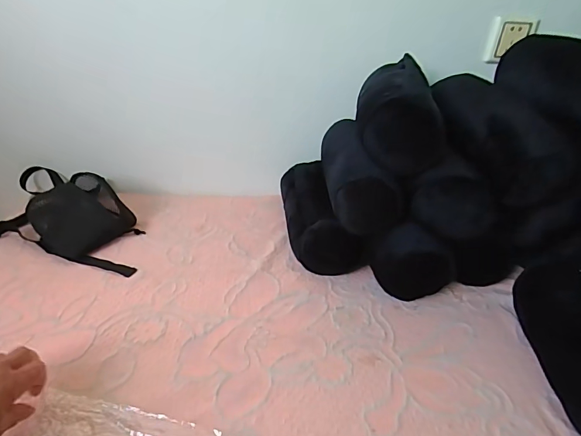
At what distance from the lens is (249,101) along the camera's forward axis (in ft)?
3.69

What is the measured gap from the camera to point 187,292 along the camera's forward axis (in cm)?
61.1

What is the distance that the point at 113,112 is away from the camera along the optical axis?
106.6 centimetres

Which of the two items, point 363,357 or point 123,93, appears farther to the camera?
point 123,93

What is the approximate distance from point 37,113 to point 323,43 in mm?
772

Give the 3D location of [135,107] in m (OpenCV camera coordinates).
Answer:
(-0.432, -0.307, 1.075)

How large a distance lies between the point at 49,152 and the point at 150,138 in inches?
10.75

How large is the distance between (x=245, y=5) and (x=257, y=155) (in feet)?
1.28

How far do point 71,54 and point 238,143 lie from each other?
49.0cm

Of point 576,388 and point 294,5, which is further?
point 294,5

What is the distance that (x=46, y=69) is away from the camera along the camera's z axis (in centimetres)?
97.0

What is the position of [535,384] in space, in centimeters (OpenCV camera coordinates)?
(30.1, 20.7, 52.3)

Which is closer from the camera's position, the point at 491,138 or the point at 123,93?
the point at 491,138

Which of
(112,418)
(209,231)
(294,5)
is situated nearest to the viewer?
(112,418)

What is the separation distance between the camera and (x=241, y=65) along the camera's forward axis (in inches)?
42.79

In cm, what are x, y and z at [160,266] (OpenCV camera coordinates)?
(-22.4, 8.3, 66.5)

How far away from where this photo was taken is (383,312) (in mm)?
623

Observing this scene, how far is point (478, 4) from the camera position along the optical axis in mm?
835

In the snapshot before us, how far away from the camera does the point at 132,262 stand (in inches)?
26.20

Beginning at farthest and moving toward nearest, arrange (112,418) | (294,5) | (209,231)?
(294,5) > (209,231) > (112,418)

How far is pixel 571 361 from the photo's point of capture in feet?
1.56

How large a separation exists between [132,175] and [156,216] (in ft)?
1.29

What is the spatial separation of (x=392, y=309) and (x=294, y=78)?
704 mm
